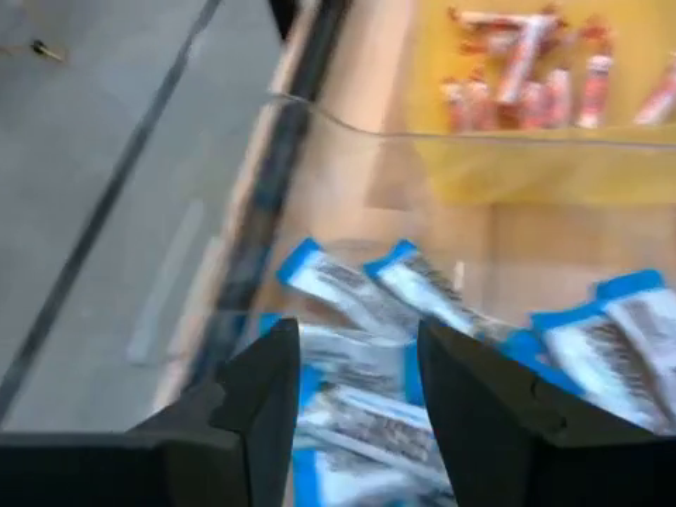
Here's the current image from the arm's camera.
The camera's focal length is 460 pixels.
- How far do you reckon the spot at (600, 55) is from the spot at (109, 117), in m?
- 1.91 metres
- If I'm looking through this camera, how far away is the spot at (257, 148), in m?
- 0.31 metres
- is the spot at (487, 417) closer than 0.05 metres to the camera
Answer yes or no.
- no
